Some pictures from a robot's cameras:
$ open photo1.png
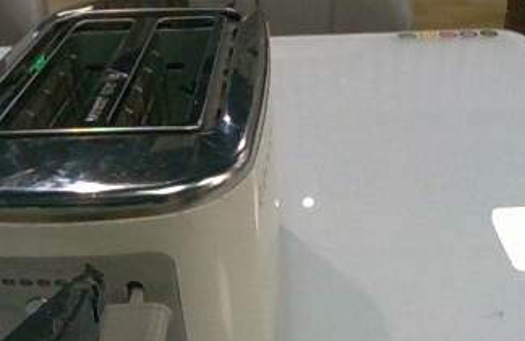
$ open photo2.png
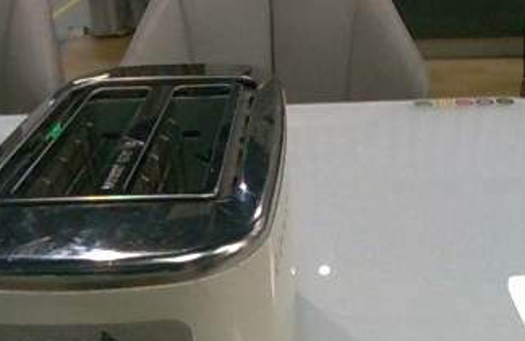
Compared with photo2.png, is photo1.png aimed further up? no
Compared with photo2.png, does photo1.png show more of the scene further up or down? down
